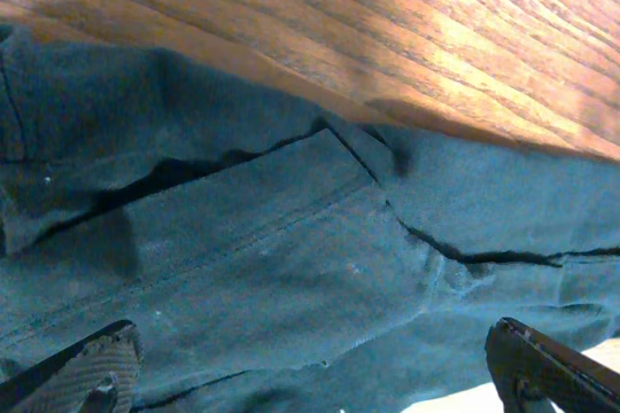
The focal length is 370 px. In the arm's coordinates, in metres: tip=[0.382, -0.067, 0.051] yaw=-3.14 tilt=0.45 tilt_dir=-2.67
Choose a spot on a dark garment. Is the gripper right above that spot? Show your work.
Dark garment: at (314, 247)
Spot straight below the gripper: (266, 274)
Error right in the picture ≈ 0.018 m
Error up in the picture ≈ 0.008 m
Picture right, in the arm's axes = (cos(yaw), sin(yaw)) = (cos(-3.14), sin(-3.14)) = (-1.000, -0.002)
Picture up, in the arm's axes = (-sin(yaw), cos(yaw)) = (0.002, -1.000)
Move = error right * picture right + error up * picture up = 0.018 * (-1.000, -0.002) + 0.008 * (0.002, -1.000) = (-0.018, -0.008) m
Target = tip + move = (0.382, -0.067) + (-0.018, -0.008) = (0.364, -0.075) m
Length of the move = sqrt((-0.018)^2 + (-0.008)^2) = 0.01970 m
Lined up (within 0.02 m)? 0.01970 < 0.02, so yes
